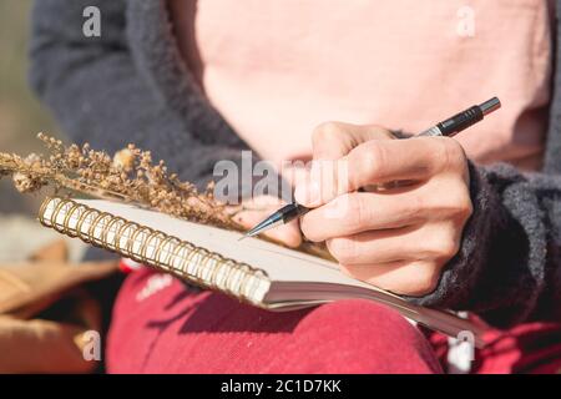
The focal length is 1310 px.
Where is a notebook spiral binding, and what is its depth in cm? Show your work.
Location: (153, 249)
Edges: (41, 207), (268, 284)
Apparent size = sqrt((268 - 41)^2 + (284 - 207)^2) = 240 px
True size ≈ 10.2 cm
Distance from the camera = focal length * true size / apparent size = 1310 * 10.2 / 240 = 55.7 cm
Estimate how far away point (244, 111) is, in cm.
76.8
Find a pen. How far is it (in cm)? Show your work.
Location: (434, 130)
Edges: (247, 235), (499, 100)
Apparent size = sqrt((499 - 247)^2 + (235 - 100)^2) = 286 px
True size ≈ 13.2 cm
Distance from the camera = focal length * true size / apparent size = 1310 * 13.2 / 286 = 60.5 cm
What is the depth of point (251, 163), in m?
0.731
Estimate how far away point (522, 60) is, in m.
0.706
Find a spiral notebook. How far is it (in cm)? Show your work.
Location: (226, 261)
Edges: (43, 208), (480, 332)
Apparent size = sqrt((480 - 43)^2 + (332 - 208)^2) = 454 px
True size ≈ 19.6 cm
Distance from the camera = focal length * true size / apparent size = 1310 * 19.6 / 454 = 56.6 cm
